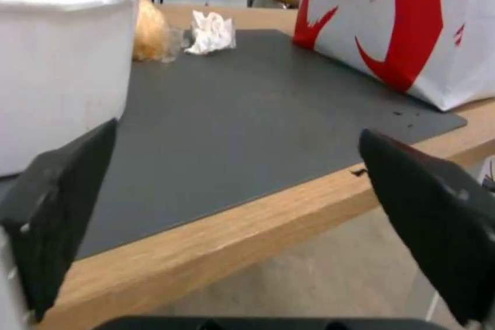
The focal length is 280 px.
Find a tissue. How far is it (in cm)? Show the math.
Pixel: (213, 33)
Edges: (192, 32), (234, 35)
Apparent size = √((234 − 192)² + (35 − 32)²) = 42 px
Actual size ≈ 7.0 cm
Depth = focal length × actual size ÷ apparent size = 280 × 7.0 ÷ 42 = 46.7 cm
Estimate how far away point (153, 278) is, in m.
0.158
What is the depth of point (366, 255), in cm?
129.4
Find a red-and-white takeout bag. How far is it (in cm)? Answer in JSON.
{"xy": [398, 4], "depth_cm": 37.3}
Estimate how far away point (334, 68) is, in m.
0.464
